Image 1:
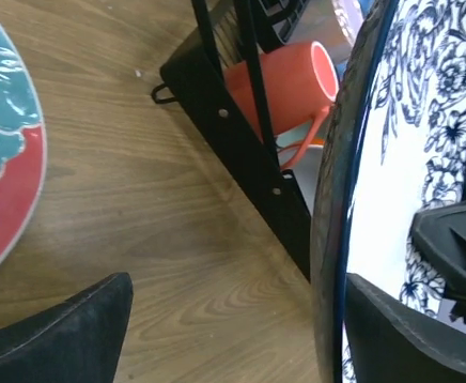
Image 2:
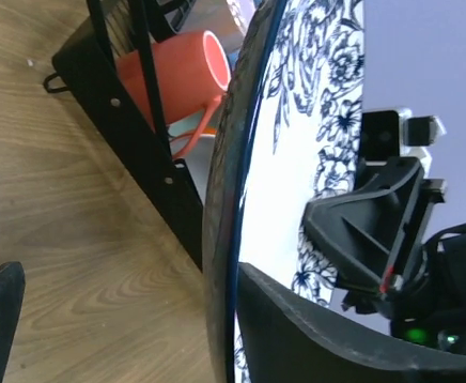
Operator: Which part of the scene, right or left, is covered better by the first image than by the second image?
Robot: Left.
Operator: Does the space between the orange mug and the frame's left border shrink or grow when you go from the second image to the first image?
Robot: Grow.
